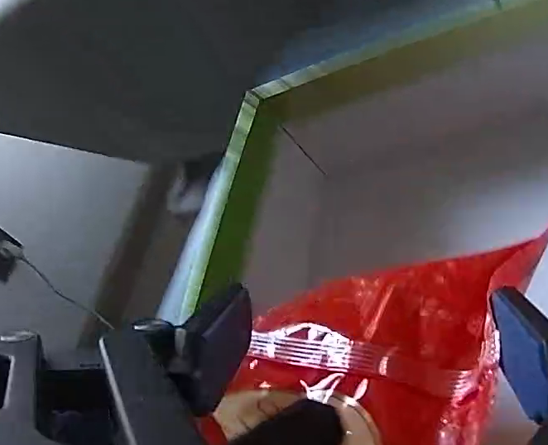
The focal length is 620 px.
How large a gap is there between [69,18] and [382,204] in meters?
0.402

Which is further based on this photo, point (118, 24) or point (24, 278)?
point (24, 278)

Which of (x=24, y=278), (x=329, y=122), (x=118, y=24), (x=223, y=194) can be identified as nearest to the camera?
(x=223, y=194)

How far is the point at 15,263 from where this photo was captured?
1134 millimetres

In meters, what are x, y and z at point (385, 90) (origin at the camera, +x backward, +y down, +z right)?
(-0.284, -0.063, 0.052)

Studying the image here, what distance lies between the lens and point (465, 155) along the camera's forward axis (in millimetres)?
280

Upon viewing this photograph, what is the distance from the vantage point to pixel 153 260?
1.371 meters

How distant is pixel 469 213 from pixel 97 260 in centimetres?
114.0

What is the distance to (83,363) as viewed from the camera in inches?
3.65

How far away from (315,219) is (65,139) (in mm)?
652

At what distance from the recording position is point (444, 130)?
11.58 inches

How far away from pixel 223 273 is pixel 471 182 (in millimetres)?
118

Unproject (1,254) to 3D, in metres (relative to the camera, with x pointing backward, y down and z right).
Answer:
(-1.111, 0.072, -0.530)

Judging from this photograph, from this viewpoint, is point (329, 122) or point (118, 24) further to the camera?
point (118, 24)

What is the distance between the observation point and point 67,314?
1.206 meters

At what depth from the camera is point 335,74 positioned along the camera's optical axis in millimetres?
283

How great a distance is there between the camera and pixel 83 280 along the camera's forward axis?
1.258m

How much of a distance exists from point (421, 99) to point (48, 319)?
3.482 ft

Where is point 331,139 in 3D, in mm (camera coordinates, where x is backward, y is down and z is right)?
(-315, -43, 29)

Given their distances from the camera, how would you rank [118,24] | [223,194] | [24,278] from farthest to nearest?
[24,278], [118,24], [223,194]

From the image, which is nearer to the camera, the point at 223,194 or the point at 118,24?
the point at 223,194

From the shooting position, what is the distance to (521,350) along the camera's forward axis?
10.2 cm

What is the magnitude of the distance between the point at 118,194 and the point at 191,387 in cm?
133.6
